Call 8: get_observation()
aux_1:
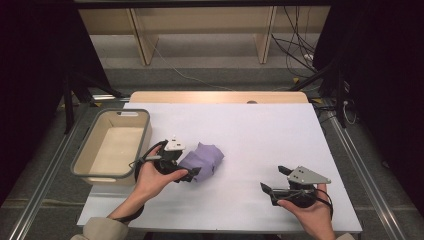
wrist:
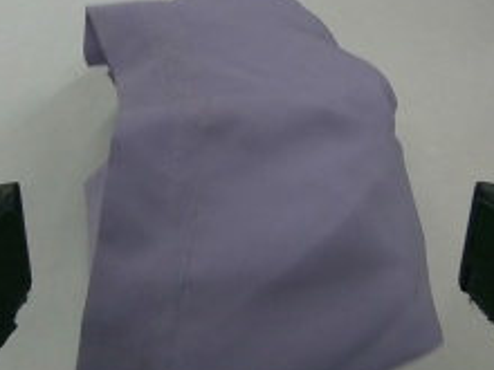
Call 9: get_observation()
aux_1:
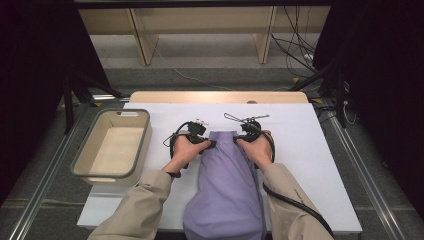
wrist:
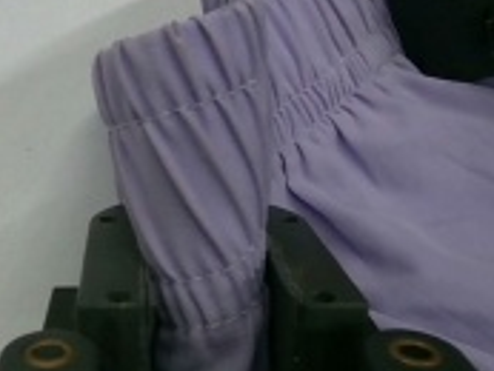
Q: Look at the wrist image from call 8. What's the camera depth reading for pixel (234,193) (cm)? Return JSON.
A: {"value_cm": 11.5}
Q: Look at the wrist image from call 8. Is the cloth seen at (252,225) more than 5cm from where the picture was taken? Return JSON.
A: {"value": true}
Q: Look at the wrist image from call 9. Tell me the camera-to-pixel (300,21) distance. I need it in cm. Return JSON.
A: {"value_cm": 12.4}
